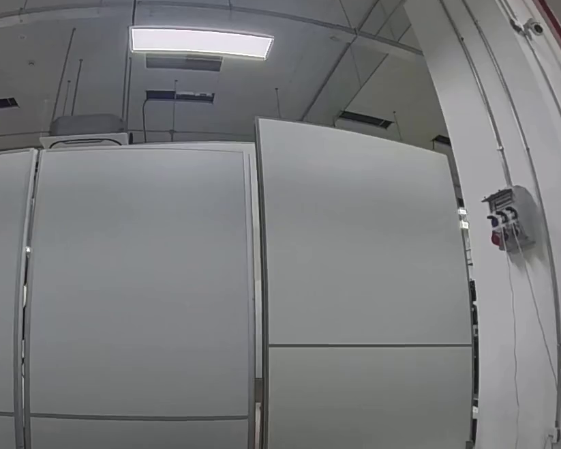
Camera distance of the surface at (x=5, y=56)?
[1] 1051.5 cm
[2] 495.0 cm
[2]
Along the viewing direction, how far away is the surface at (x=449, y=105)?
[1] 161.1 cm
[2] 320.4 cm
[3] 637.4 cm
[2]
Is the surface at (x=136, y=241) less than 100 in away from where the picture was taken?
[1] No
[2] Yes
[2]
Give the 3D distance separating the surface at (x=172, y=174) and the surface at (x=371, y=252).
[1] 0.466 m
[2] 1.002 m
[2]
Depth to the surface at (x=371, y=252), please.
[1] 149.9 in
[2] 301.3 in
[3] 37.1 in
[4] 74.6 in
[4]
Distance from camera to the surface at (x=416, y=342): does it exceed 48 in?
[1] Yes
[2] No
[1]
